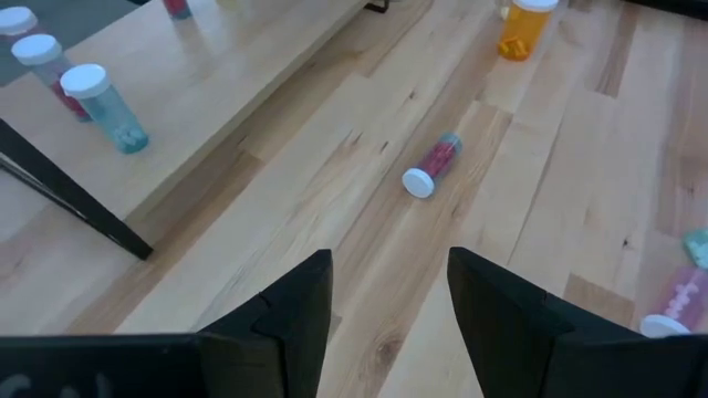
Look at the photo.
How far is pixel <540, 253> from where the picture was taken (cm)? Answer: 28.0 cm
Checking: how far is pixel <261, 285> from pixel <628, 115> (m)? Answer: 0.393 m
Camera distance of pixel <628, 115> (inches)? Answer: 14.3 in
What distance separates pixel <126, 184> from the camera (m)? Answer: 0.256 m
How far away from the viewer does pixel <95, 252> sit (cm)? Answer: 27.6 cm
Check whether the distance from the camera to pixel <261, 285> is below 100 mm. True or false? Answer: False
